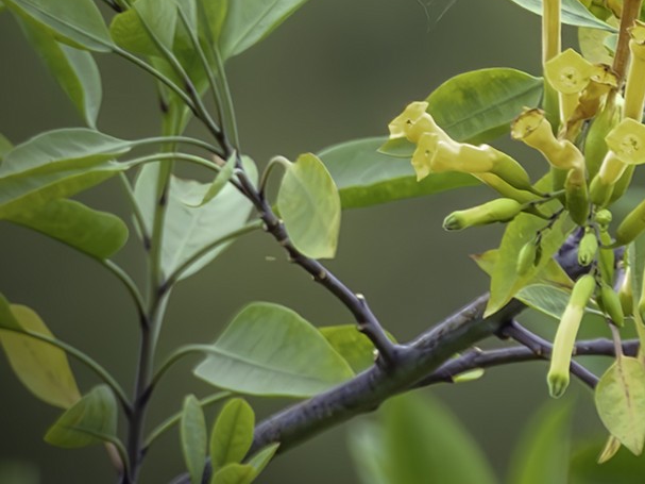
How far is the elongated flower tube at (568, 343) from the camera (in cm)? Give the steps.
Endpoints: (586, 274), (552, 397)
True size ~ 3.4 cm
Size in the image = sqrt((586 - 552)**2 + (397 - 274)**2) = 128 px
Focal length ~ 23620 px
Depth = focal length * true size / size in the image = 23620 * 3.4 / 128 = 627.4 cm
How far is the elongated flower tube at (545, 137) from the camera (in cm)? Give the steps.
Endpoints: (523, 112), (580, 170)
True size ~ 2.2 cm
Size in the image = sqrt((580 - 523)**2 + (170 - 112)**2) = 81 px
Depth = focal length * true size / size in the image = 23620 * 2.2 / 81 = 641.5 cm
